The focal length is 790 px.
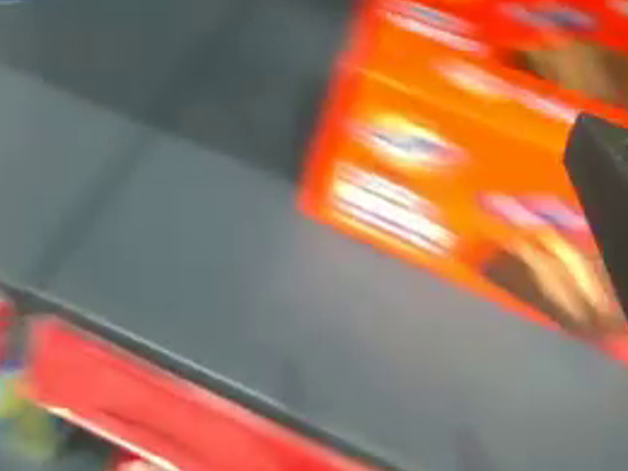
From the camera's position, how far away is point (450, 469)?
341 mm

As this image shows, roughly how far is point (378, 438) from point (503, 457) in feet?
0.173

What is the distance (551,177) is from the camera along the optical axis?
33.3 centimetres

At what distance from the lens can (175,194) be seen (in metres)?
0.398

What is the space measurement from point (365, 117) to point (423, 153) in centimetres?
2.9

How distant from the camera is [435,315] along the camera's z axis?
15.20 inches

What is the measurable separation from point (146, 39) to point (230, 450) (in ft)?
0.814

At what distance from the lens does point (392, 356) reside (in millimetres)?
368

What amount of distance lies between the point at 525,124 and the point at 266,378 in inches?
5.90

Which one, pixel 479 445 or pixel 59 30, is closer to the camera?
pixel 479 445

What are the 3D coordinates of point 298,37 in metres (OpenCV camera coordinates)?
(-0.011, -0.124, 0.489)

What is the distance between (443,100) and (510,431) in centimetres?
14.4

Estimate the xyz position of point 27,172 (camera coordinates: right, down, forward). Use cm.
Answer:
(-14.5, -3.1, 38.6)

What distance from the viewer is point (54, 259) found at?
1.176 feet

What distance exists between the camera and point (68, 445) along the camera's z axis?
0.705m

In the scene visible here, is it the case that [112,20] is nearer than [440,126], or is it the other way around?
[440,126]

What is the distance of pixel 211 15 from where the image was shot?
1.597 feet

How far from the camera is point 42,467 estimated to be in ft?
2.272

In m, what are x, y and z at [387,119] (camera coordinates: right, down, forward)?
(0.031, -0.050, 0.344)

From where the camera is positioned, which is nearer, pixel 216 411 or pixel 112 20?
pixel 216 411

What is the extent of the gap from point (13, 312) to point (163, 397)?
77 millimetres
